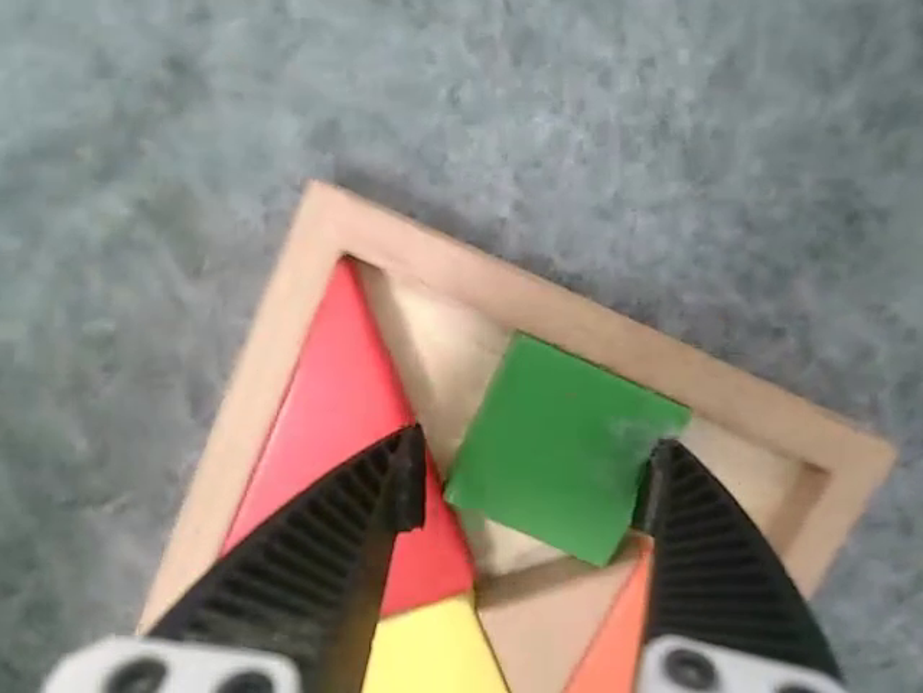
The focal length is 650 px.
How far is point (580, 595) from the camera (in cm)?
13.2
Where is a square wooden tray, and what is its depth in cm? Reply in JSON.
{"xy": [447, 269], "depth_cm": 12.2}
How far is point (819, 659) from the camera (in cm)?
7.7
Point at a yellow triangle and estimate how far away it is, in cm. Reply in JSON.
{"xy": [433, 653], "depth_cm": 13.6}
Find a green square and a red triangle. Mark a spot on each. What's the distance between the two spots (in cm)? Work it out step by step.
Green square: pixel (560, 442), depth ≈ 12.5 cm
Red triangle: pixel (339, 412), depth ≈ 12.7 cm
Offset in the image plane ≈ 4.3 cm
Depth offset = 12.7 - 12.5 = 0.2 cm
Total distance = √(offset in the image plane² + depth offset²) = √(4.3² + 0.2²) = 4.3 cm
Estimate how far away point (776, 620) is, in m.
0.083
